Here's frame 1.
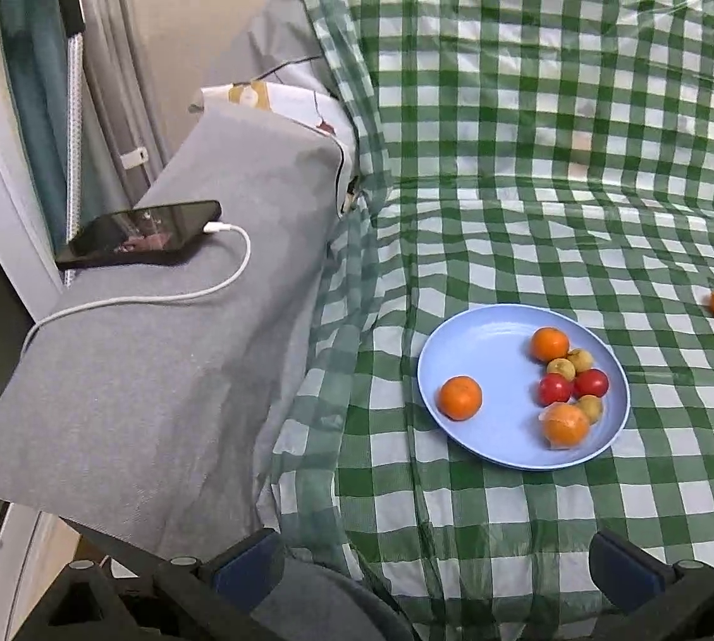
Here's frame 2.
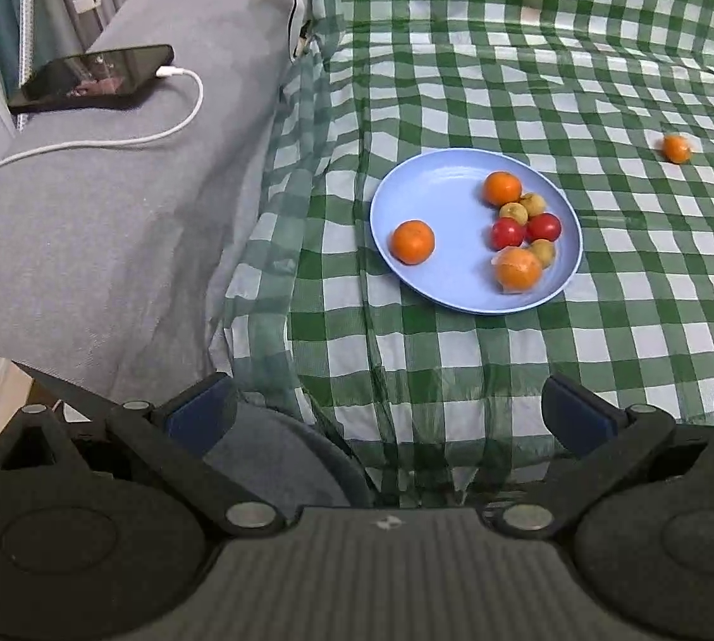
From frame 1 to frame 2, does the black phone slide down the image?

no

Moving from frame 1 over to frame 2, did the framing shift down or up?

down

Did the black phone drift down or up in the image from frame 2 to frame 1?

down

